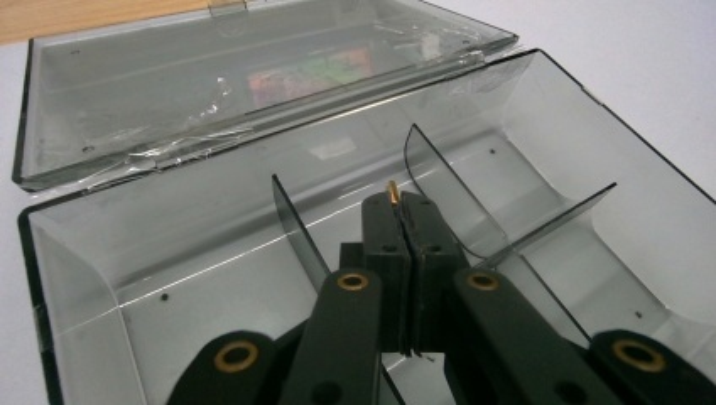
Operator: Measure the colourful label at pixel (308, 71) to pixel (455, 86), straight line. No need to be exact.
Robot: roughly 0.08 m
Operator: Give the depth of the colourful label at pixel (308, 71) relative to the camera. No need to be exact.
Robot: roughly 0.18 m
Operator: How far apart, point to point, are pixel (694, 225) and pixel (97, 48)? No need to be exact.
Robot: roughly 0.26 m
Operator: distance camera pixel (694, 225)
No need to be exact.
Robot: roughly 0.13 m
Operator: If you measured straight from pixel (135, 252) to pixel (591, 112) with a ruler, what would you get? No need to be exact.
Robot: roughly 0.17 m
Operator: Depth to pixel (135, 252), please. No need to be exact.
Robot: roughly 0.12 m
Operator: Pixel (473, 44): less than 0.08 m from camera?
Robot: no
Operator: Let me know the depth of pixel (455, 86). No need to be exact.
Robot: roughly 0.14 m
